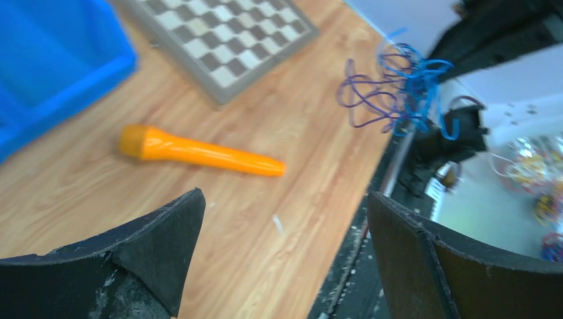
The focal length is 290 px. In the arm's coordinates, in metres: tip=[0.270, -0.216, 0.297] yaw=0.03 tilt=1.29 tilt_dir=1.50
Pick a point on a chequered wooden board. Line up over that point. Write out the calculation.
Chequered wooden board: pixel (229, 38)
Going straight down, the gripper lands at: (209, 245)
Offset right in the image ≈ -0.009 m (as if seen from straight overhead; perspective puts the point's pixel right of the landing spot)
Offset up in the image ≈ 0.341 m
Image right, in the arm's axes = (cos(yaw), sin(yaw)) = (cos(0.03), sin(0.03)) = (1.000, 0.030)
Image up, in the arm's axes = (-sin(yaw), cos(yaw)) = (-0.030, 1.000)
Move = offset right × image right + offset up × image up = -0.009 × (1.000, 0.030) + 0.341 × (-0.030, 1.000) = (-0.019, 0.341) m
New position = tip + move = (0.270, -0.216) + (-0.019, 0.341) = (0.251, 0.125) m
Length of the move = √((-0.019)² + 0.341²) = 0.342 m
Lined up already (within 0.02 m)? 0.342 ≥ 0.02, so no
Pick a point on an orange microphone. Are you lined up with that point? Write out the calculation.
Orange microphone: pixel (147, 143)
Going straight down, the gripper lands at: (209, 245)
Offset right in the image ≈ -0.098 m
Offset up in the image ≈ 0.117 m
Image right, in the arm's axes = (cos(yaw), sin(yaw)) = (cos(0.03), sin(0.03)) = (1.000, 0.030)
Image up, in the arm's axes = (-sin(yaw), cos(yaw)) = (-0.030, 1.000)
Move = offset right × image right + offset up × image up = -0.098 × (1.000, 0.030) + 0.117 × (-0.030, 1.000) = (-0.102, 0.114) m
New position = tip + move = (0.270, -0.216) + (-0.102, 0.114) = (0.168, -0.102) m
Length of the move = √((-0.102)² + 0.114²) = 0.153 m
Lined up (within 0.02 m)? 0.153 ≥ 0.02, so no
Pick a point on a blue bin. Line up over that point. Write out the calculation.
Blue bin: pixel (69, 58)
Going straight down, the gripper lands at: (209, 245)
Offset right in the image ≈ -0.224 m
Offset up in the image ≈ 0.242 m
Image right, in the arm's axes = (cos(yaw), sin(yaw)) = (cos(0.03), sin(0.03)) = (1.000, 0.030)
Image up, in the arm's axes = (-sin(yaw), cos(yaw)) = (-0.030, 1.000)
Move = offset right × image right + offset up × image up = -0.224 × (1.000, 0.030) + 0.242 × (-0.030, 1.000) = (-0.231, 0.235) m
New position = tip + move = (0.270, -0.216) + (-0.231, 0.235) = (0.039, 0.019) m
Length of the move = √((-0.231)² + 0.235²) = 0.330 m
Lined up already (within 0.02 m)? 0.330 ≥ 0.02, so no
